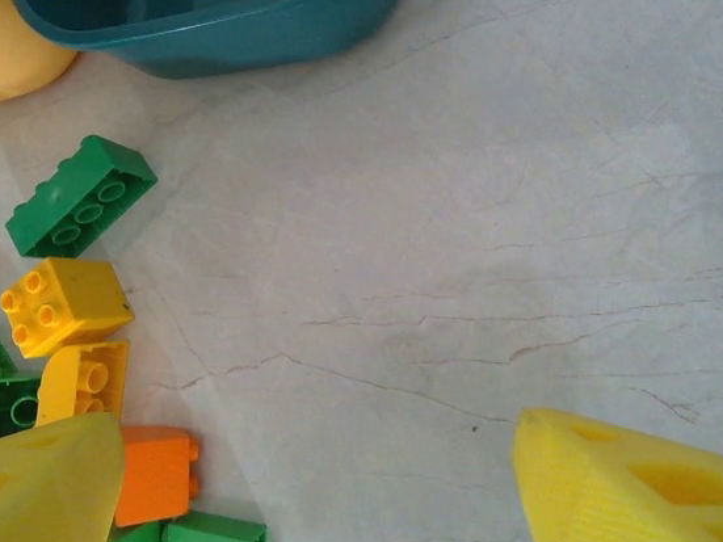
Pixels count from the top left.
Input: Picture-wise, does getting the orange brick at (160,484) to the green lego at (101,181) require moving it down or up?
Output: up
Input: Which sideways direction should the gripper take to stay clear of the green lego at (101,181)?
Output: right
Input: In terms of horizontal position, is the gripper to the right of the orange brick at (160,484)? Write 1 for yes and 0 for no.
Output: 1
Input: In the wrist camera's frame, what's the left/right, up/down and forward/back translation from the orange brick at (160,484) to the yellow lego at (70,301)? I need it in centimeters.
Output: left: 3.9, then up: 7.4, then forward: 0.6
